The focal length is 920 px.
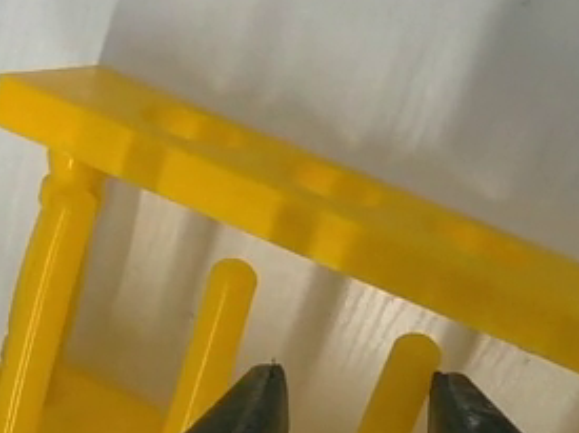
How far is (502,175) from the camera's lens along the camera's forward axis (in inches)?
7.63

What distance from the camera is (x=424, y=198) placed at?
0.198 m

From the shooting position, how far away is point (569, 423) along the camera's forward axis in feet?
0.654

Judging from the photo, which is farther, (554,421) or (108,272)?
(108,272)

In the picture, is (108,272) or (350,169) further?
(108,272)

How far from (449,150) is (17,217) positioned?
0.364 feet

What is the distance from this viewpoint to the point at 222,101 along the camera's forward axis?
0.212 metres

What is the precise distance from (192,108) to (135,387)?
0.249 ft

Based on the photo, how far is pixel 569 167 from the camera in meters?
0.189

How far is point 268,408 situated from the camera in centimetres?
12.3

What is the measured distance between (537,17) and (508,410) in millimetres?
87

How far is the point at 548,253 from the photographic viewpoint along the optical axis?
19.0cm

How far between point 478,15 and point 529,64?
1.4cm

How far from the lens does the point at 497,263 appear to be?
168 mm

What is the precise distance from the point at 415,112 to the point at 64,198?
75 mm

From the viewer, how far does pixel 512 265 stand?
0.173 metres

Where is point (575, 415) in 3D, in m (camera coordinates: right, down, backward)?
(0.064, 0.045, -0.198)

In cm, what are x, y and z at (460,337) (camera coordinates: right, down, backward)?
(3.9, 2.7, -20.3)

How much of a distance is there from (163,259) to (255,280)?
0.082 feet

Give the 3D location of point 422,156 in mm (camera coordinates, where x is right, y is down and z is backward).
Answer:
(29, -13, -199)

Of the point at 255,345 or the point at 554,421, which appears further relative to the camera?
the point at 255,345
